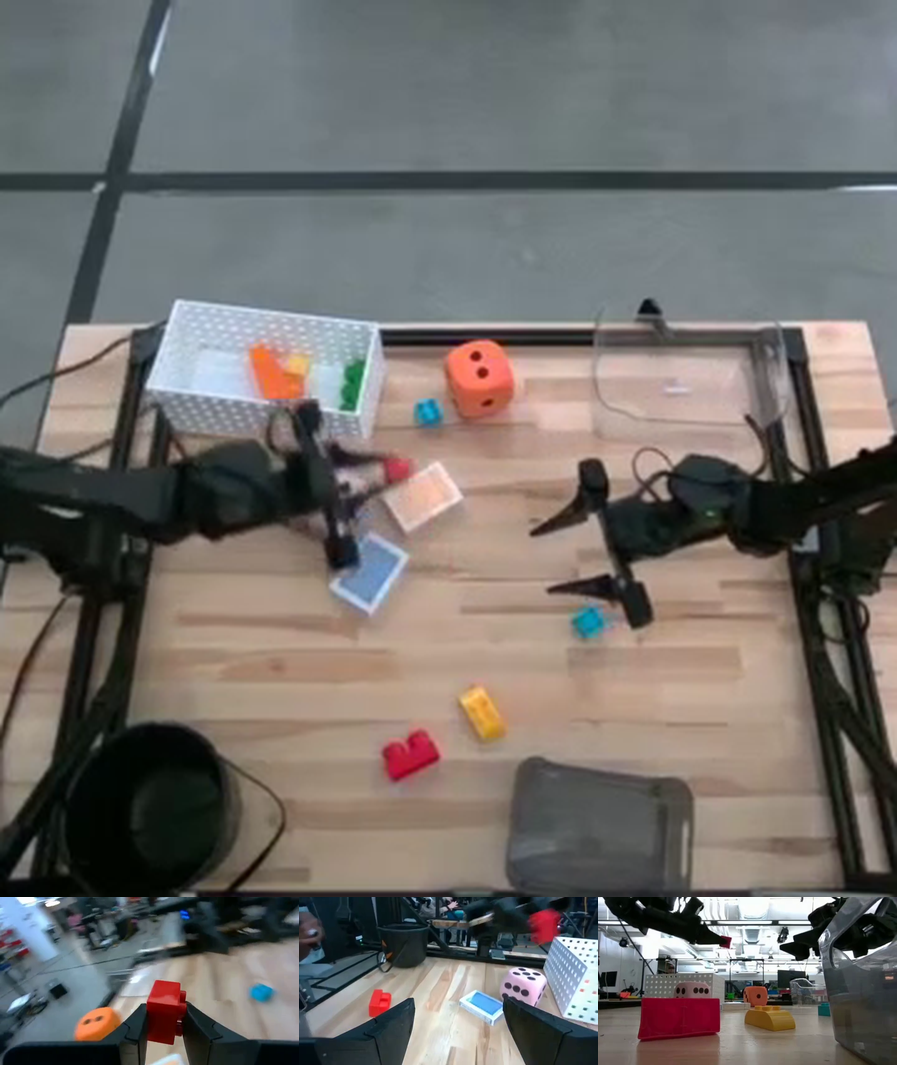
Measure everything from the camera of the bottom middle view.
<question>how much left or right till im lined up with the pink die at pixel <523, 988>
I need it in mm. Use signs: + is right.</question>
<answer>+149</answer>
<question>What is the forward (approach-axis) distance from the jaw tips to the pink die at pixel <523, 988> in mm?</question>
<answer>197</answer>
